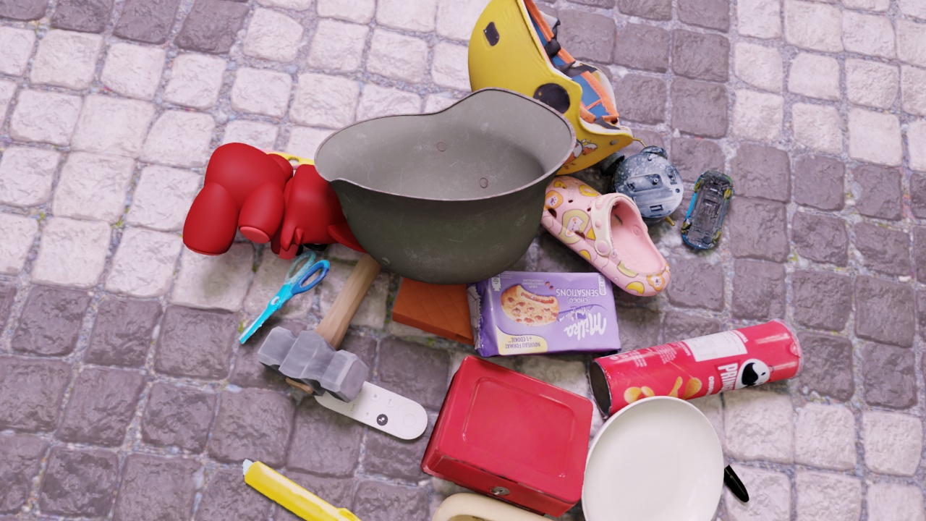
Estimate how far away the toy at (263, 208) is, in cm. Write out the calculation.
Edges: (183, 240), (364, 251)
Real size across the view ≈ 20.8 cm
Size in pixels = √((364 − 183)² + (251 − 240)²) = 181 px
Focal length ≈ 660 px
Distance = focal length × real size / size in pixels = 660 × 20.8 / 181 = 75.8 cm
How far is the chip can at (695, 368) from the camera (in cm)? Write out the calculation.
Edges: (590, 389), (800, 343)
Real size across the view ≈ 24.8 cm
Size in pixels = √((800 − 590)² + (389 − 343)²) = 215 px
Distance = focal length × real size / size in pixels = 660 × 24.8 / 215 = 76.1 cm
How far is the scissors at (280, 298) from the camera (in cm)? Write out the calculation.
Edges: (239, 337), (329, 263)
Real size across the view ≈ 13.3 cm
Size in pixels = √((329 − 239)² + (337 − 263)²) = 117 px
Distance = focal length × real size / size in pixels = 660 × 13.3 / 117 = 75.0 cm
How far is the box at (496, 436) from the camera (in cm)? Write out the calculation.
Edges: (439, 411), (585, 466)
Real size across the view ≈ 16.6 cm
Size in pixels = √((585 − 439)² + (466 − 411)²) = 156 px
Distance = focal length × real size / size in pixels = 660 × 16.6 / 156 = 70.2 cm
